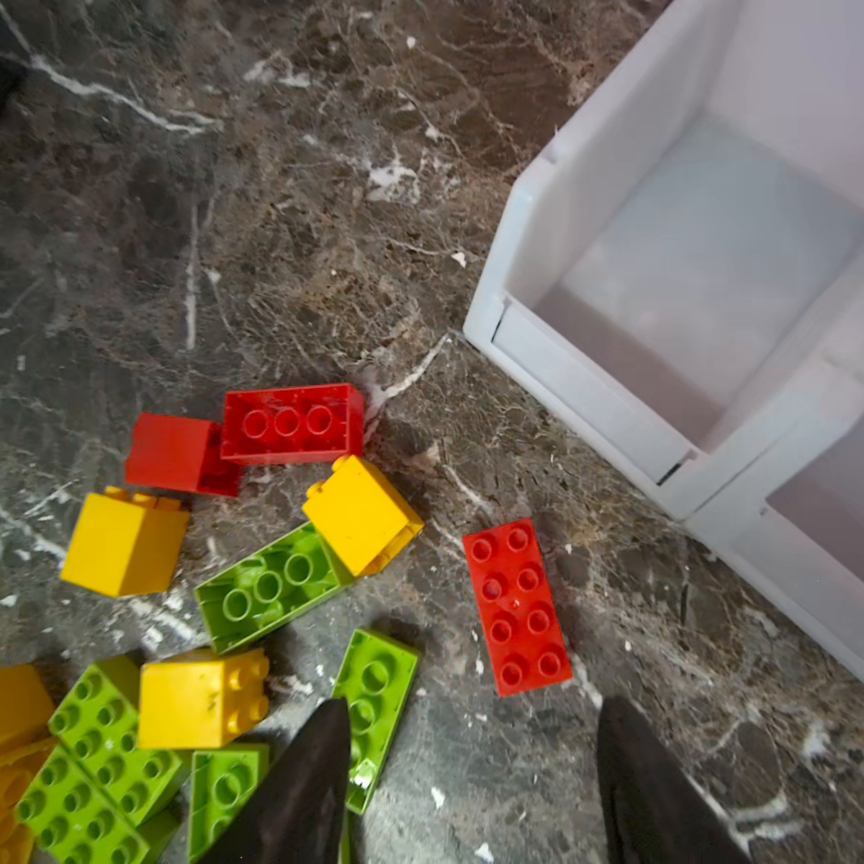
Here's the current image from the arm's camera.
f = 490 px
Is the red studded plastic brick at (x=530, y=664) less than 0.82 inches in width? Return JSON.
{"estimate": false}

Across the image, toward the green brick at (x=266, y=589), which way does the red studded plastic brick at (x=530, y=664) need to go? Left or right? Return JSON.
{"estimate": "left"}

